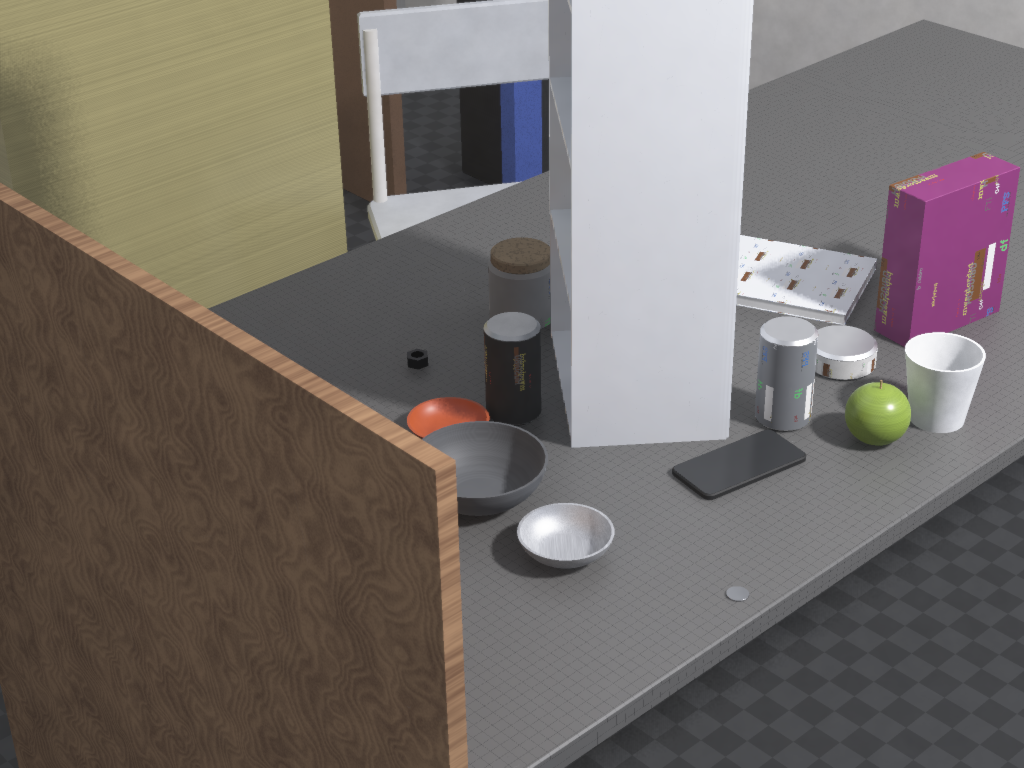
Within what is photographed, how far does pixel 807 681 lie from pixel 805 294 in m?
0.91

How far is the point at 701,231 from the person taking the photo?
1.88 m

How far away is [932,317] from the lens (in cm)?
218.8

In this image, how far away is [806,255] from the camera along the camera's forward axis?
7.803ft

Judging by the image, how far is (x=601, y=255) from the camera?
188.3 cm

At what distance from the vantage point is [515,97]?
14.042ft

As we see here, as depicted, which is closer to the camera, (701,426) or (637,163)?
(637,163)

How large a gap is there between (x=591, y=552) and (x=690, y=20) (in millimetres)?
558

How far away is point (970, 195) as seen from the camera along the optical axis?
83.73 inches

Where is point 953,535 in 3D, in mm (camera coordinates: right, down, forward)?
(835, 286, 3285)

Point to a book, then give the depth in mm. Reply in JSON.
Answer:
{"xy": [801, 279], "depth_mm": 2319}

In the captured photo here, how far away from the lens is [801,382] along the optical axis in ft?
6.54

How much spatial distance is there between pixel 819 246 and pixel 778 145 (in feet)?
1.16

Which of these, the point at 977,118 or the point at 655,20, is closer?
the point at 655,20

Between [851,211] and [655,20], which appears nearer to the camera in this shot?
[655,20]

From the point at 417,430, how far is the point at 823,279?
0.63 meters

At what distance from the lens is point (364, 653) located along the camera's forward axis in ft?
4.93

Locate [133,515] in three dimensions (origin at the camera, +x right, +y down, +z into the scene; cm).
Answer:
(-38.6, 13.4, 177.2)
